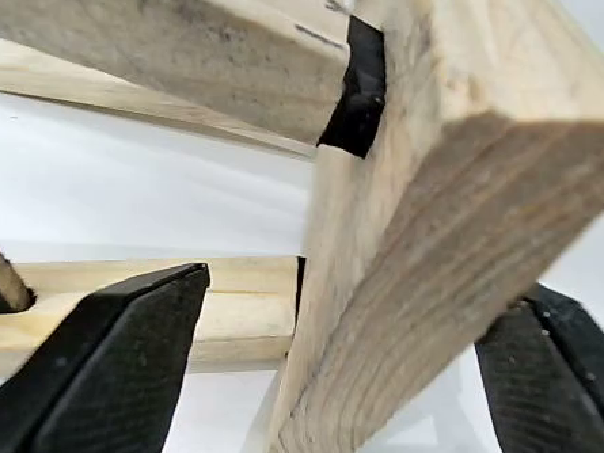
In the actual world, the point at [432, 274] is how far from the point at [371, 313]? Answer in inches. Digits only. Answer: 0.5
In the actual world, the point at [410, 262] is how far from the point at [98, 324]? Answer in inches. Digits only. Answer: 2.0
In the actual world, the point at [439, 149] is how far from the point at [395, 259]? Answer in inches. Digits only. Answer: 0.7
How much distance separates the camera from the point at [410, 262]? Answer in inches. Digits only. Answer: 2.4
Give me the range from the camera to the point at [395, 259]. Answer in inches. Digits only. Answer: 2.4
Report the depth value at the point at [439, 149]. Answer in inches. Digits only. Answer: 2.0
